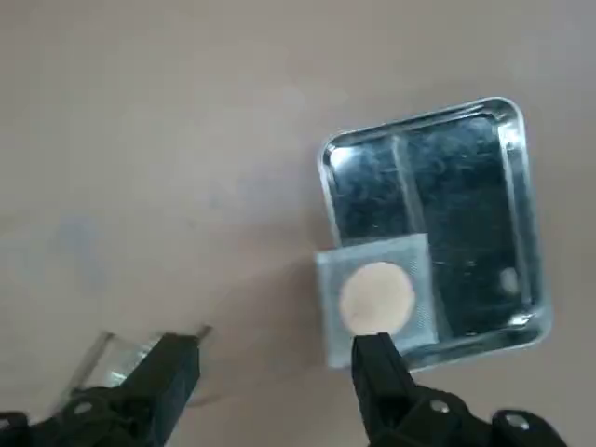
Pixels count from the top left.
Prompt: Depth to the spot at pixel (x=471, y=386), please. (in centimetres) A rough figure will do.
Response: Around 41 cm.

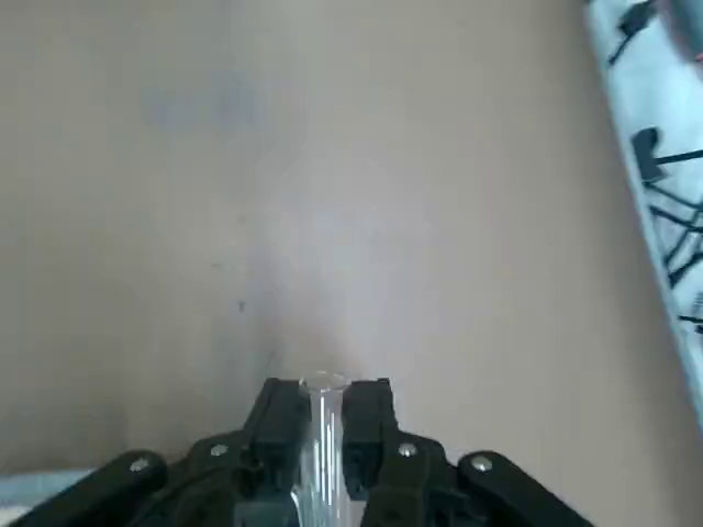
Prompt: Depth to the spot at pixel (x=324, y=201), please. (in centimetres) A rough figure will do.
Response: Around 31 cm.

